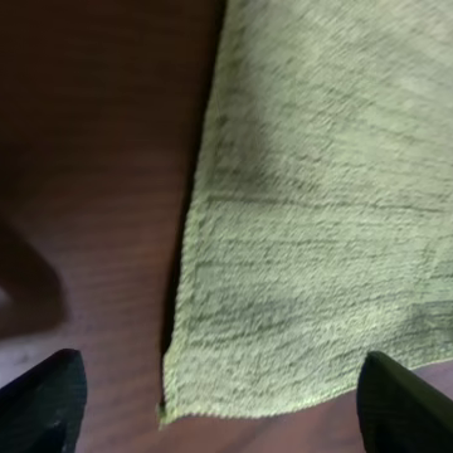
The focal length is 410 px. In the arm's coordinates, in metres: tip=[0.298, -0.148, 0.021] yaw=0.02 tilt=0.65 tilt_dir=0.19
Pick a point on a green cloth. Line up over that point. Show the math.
Green cloth: pixel (398, 233)
Where the gripper would land: (149, 312)
Error right in the image ≈ 0.124 m
Error up in the image ≈ -0.001 m
Image right, in the arm's axes = (cos(yaw), sin(yaw)) = (cos(0.02), sin(0.02)) = (1.000, 0.020)
Image up, in the arm's axes = (-sin(yaw), cos(yaw)) = (-0.020, 1.000)
Move = error right × image right + error up × image up = 0.124 × (1.000, 0.020) + (-0.001) × (-0.020, 1.000) = (0.124, 0.001) m
Target = tip + move = (0.298, -0.148) + (0.124, 0.001) = (0.422, -0.147) m
Length of the move = √(0.124² + 0.001²) = 0.124 m
Lined up before moving (within 0.02 m)? 0.124 ≥ 0.02, so no
